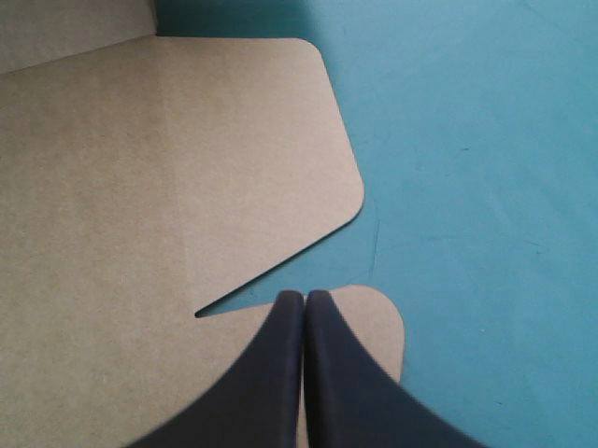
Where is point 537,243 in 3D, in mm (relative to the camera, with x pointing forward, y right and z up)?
(225, 116, -20)

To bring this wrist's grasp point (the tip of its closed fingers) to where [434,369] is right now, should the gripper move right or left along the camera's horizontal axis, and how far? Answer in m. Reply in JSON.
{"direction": "right", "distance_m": 0.060}

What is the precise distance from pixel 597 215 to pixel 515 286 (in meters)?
0.057

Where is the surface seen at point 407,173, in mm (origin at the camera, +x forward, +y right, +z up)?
(244, 58, 15)

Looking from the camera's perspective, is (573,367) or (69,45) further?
(69,45)

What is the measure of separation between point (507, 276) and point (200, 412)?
190 mm

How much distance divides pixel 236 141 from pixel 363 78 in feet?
0.270

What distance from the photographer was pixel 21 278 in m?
0.230

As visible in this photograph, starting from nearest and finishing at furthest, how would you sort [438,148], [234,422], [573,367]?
[234,422], [573,367], [438,148]

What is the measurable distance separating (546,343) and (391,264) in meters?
0.074

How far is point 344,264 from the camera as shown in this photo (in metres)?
0.228

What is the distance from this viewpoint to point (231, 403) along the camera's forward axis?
0.229 ft

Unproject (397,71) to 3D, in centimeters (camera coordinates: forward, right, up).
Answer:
(27.0, 5.8, 7.6)

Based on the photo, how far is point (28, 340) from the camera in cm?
21.7

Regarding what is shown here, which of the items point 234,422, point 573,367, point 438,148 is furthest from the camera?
point 438,148

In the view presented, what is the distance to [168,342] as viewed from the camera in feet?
0.699

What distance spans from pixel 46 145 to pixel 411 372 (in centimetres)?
22.7

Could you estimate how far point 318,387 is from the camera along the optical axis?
0.080m

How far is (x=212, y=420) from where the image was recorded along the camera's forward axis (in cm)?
6.5

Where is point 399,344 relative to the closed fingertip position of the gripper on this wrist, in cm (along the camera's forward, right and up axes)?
(8.8, 4.5, -3.3)

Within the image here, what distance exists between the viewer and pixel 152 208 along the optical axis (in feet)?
0.804

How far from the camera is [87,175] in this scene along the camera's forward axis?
25.6 cm

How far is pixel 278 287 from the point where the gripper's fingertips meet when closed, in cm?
10.4

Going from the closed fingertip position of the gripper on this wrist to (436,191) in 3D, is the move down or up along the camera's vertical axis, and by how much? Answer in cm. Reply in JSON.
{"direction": "up", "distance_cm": 3.8}

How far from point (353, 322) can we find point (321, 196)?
0.215ft

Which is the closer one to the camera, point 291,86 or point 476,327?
point 476,327

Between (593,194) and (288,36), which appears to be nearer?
(593,194)
